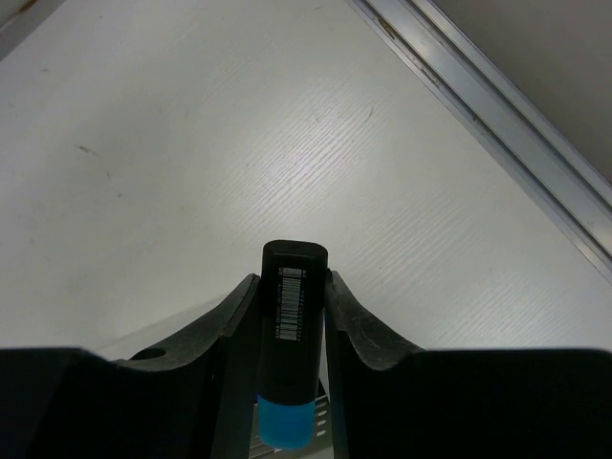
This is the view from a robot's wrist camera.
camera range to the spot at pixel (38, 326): 33 centimeters
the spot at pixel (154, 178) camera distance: 33 centimeters
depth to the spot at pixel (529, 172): 32 centimeters
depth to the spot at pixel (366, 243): 32 centimeters
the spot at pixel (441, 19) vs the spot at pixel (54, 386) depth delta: 29 centimeters
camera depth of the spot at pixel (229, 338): 8 centimeters
